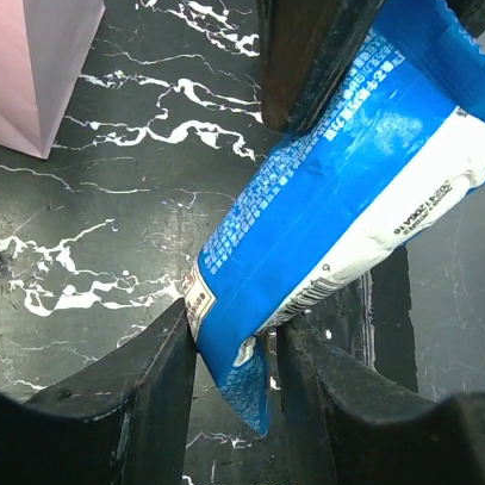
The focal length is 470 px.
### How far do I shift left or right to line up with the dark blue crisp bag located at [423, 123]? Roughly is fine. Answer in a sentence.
The TCP must translate sideways to align with the dark blue crisp bag, by 40 millimetres right.

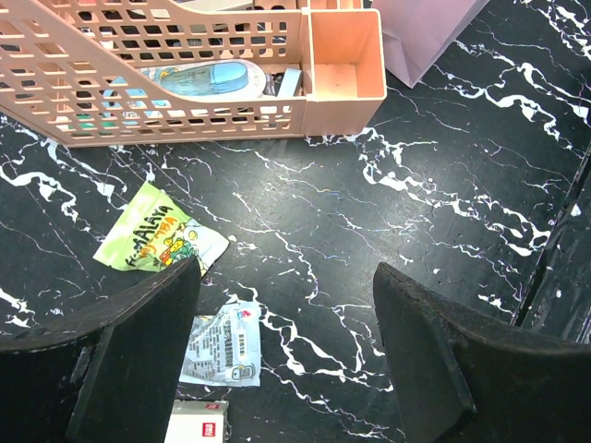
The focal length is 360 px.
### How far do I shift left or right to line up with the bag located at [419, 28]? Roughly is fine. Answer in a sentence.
The TCP must translate sideways to align with the bag located at [419, 28], by 120 millimetres right.

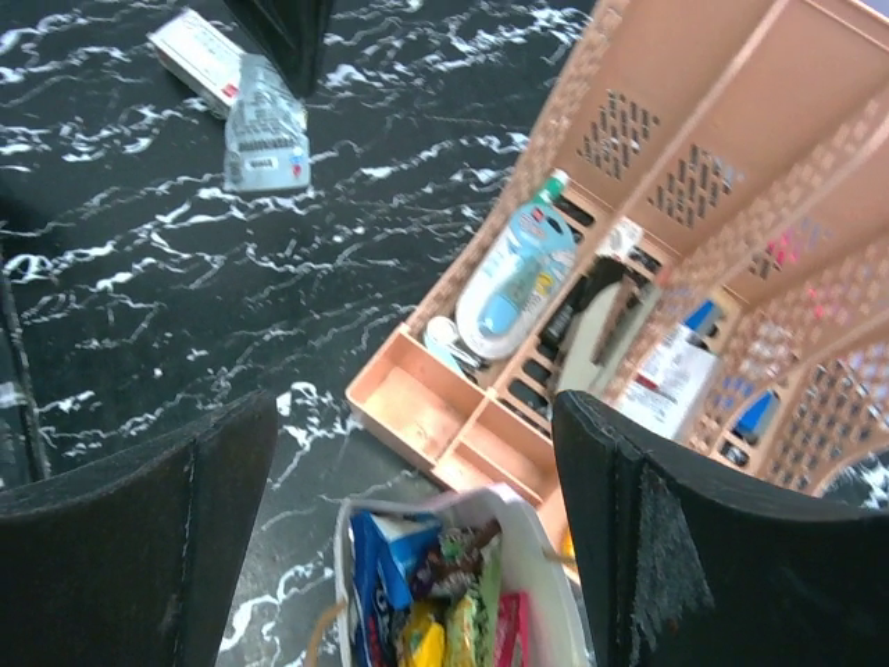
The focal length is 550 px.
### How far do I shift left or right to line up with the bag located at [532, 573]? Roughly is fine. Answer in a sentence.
The TCP must translate sideways to align with the bag located at [532, 573], by 54 millimetres right.

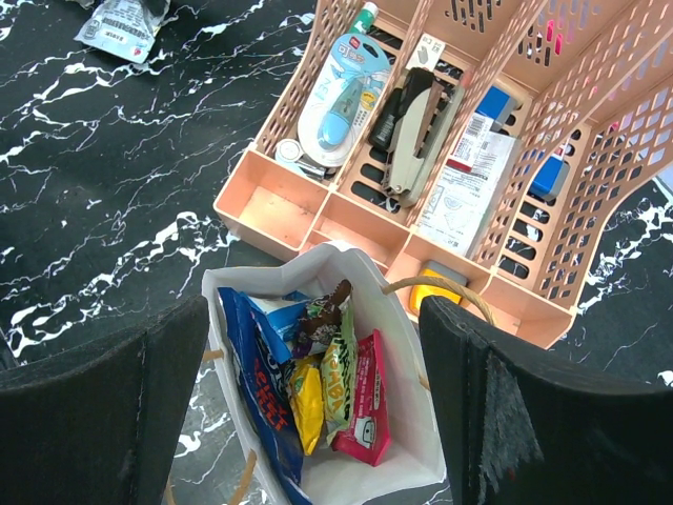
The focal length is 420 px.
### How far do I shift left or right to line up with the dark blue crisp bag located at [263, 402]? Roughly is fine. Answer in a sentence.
The TCP must translate sideways to align with the dark blue crisp bag located at [263, 402], by 38 millimetres left.

